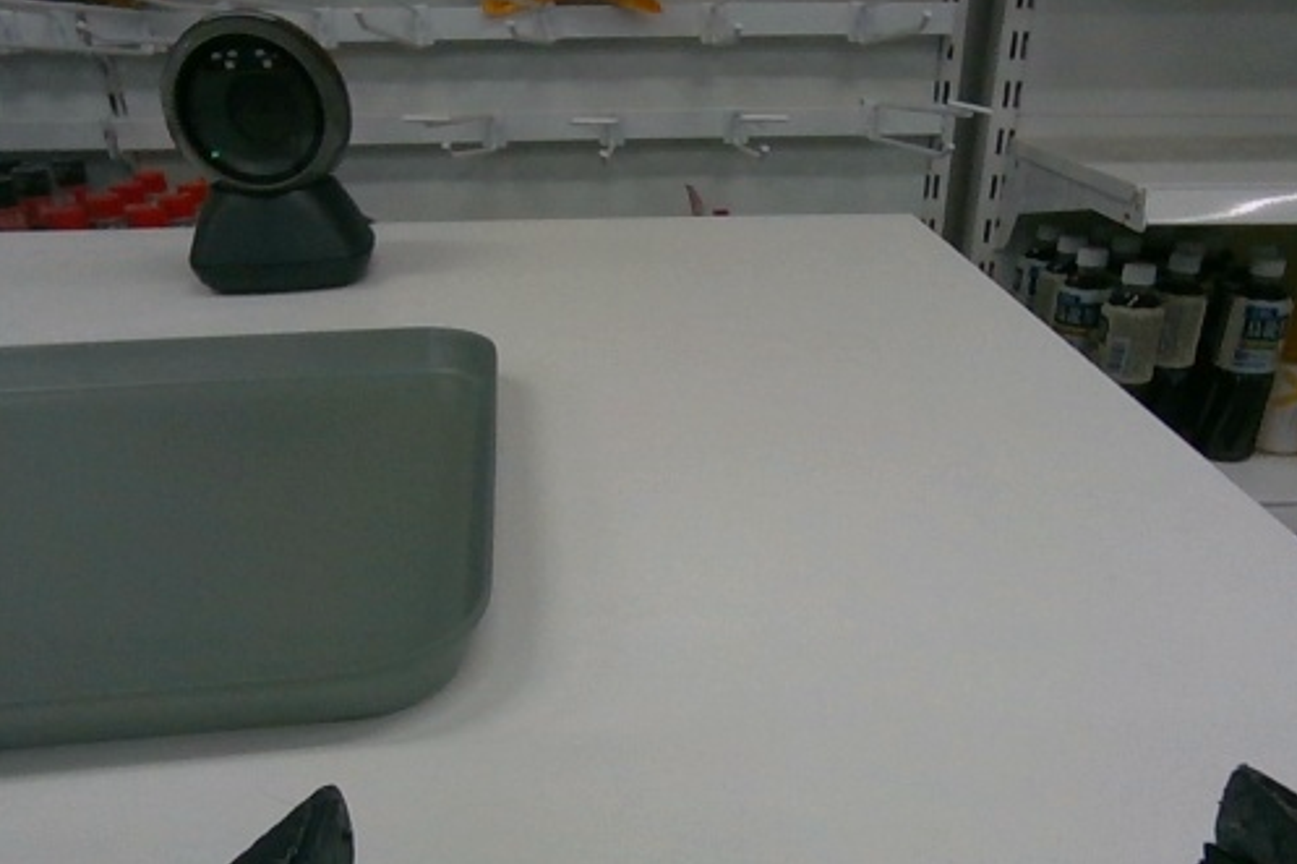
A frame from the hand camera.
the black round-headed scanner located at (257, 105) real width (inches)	3.1
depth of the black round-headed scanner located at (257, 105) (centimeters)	55.3
